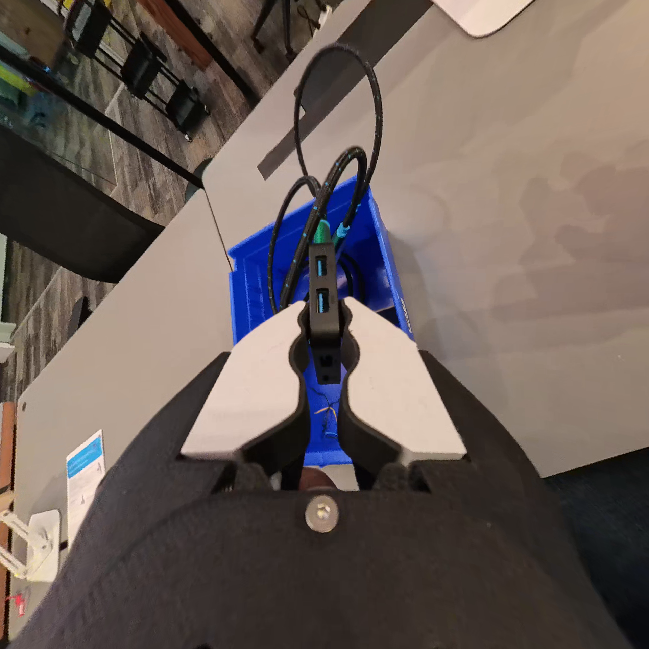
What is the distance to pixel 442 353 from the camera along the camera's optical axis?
0.314m

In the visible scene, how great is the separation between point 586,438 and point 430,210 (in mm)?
286

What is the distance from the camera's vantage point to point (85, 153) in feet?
10.840

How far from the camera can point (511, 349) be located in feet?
0.922

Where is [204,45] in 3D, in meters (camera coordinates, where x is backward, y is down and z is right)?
(-1.448, -1.485, -0.639)

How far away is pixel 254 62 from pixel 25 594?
2728mm

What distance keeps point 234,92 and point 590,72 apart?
7.336ft

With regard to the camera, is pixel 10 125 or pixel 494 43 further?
pixel 10 125

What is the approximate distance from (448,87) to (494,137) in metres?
0.108

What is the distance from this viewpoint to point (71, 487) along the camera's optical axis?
74.9cm

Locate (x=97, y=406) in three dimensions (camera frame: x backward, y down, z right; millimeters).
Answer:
(-741, 224, -617)

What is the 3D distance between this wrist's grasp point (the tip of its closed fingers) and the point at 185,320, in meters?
0.543

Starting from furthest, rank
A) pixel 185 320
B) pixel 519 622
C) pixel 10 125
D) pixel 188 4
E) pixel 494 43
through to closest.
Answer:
pixel 10 125
pixel 188 4
pixel 185 320
pixel 494 43
pixel 519 622

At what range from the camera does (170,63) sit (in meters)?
2.467

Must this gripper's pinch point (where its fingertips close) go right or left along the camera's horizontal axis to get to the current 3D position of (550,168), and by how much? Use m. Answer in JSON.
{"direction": "right", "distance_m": 0.239}

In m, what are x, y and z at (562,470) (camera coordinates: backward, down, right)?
(-0.248, 0.133, 0.217)

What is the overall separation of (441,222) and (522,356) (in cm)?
17.9

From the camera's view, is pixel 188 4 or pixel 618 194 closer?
pixel 618 194

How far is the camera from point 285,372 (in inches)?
3.31

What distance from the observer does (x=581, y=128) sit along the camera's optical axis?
0.916 ft

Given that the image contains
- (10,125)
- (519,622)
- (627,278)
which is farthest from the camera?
(10,125)

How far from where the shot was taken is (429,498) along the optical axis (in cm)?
5.1

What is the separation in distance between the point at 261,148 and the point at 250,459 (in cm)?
62.1

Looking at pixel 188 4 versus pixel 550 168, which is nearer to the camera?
pixel 550 168

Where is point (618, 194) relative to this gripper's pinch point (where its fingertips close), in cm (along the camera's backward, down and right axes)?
(-11.4, -11.2, 27.6)

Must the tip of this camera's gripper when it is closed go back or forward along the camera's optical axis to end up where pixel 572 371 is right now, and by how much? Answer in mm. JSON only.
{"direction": "forward", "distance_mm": 112}

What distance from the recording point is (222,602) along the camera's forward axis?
40 millimetres
